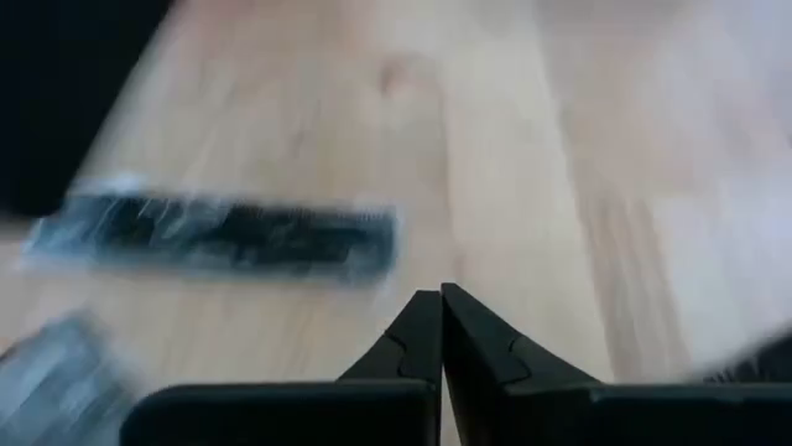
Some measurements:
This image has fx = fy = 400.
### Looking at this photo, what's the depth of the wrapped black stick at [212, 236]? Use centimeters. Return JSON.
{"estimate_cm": 13.8}

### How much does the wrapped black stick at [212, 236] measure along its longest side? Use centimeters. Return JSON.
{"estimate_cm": 12.6}

